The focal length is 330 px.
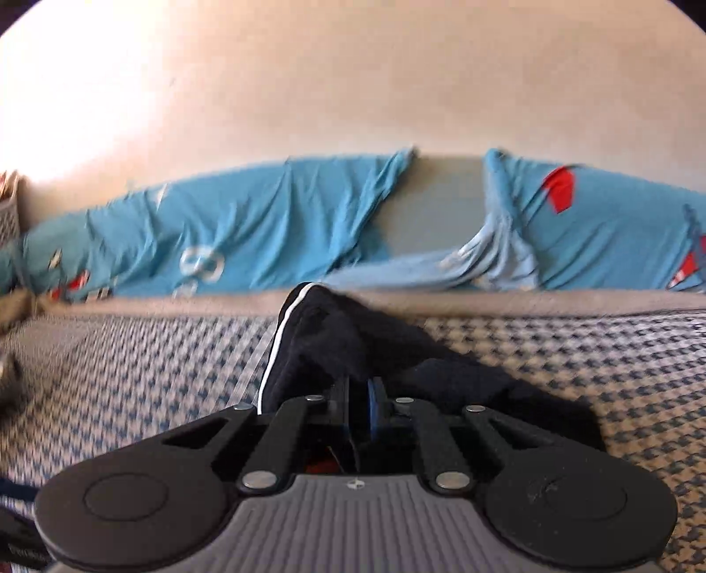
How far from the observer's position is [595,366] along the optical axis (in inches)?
9.87

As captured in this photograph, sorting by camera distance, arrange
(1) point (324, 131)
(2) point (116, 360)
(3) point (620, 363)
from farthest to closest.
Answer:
1. (1) point (324, 131)
2. (2) point (116, 360)
3. (3) point (620, 363)

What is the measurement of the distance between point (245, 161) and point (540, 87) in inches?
17.40

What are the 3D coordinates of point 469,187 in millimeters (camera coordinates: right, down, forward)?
(130, -135, 344)

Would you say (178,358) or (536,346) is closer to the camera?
(536,346)

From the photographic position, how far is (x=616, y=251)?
0.33 meters

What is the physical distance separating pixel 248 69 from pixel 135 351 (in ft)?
1.37

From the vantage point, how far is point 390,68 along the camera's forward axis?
1.157 feet

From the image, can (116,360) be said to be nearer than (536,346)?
No

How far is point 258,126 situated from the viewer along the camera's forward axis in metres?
0.41

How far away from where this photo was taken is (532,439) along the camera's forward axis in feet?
0.23

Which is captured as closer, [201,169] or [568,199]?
[568,199]

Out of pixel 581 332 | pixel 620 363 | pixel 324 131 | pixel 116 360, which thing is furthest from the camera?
pixel 324 131

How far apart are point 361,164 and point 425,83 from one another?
155 mm

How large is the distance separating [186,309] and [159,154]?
28.5 cm

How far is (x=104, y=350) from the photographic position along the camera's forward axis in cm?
34.6

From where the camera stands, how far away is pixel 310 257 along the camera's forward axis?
0.38 meters

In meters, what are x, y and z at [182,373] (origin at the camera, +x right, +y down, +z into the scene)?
(-0.179, 0.071, 0.304)

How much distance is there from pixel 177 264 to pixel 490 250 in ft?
1.34

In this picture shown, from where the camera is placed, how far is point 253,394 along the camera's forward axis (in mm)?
275

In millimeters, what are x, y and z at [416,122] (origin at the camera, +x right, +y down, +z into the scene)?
(82, -243, 383)

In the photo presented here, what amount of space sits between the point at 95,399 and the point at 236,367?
0.18 m

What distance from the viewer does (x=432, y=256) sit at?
0.36 metres
